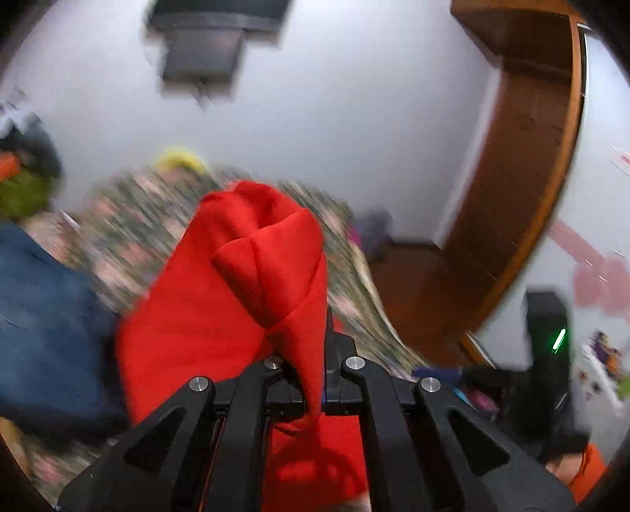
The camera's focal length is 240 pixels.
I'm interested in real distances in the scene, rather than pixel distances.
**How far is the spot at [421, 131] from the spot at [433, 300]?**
Approx. 1.199 meters

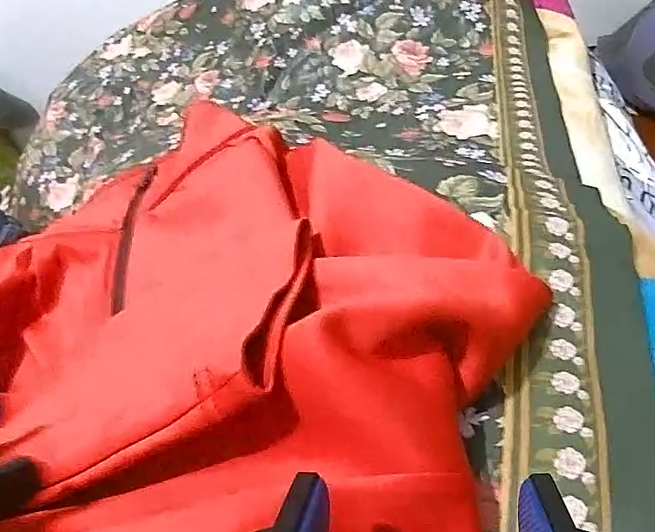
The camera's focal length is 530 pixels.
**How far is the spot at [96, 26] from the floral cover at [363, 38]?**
Approx. 1.244 meters

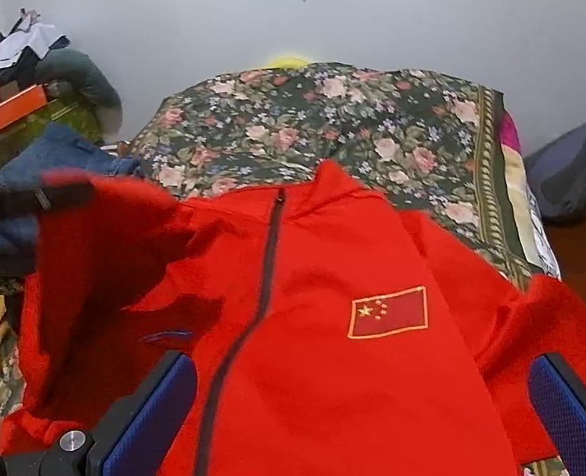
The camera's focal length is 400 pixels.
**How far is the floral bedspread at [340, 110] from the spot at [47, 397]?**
Approx. 0.657 meters

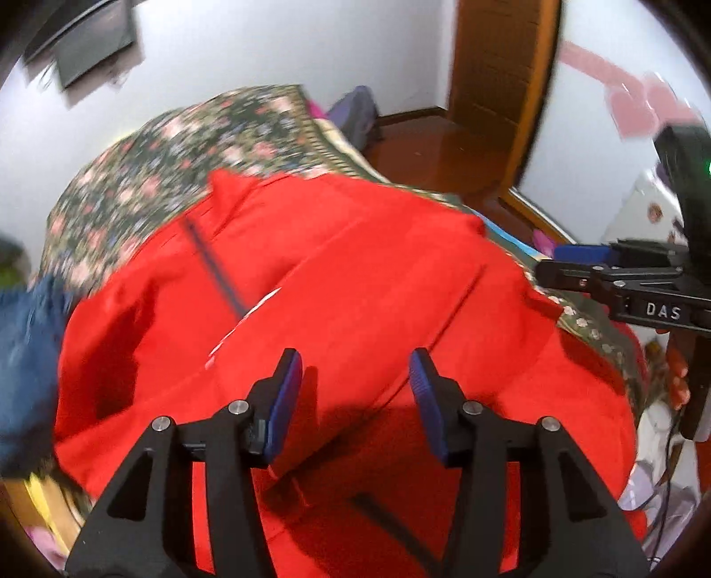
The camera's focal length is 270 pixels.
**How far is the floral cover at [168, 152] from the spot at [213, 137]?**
Approx. 0.107 meters

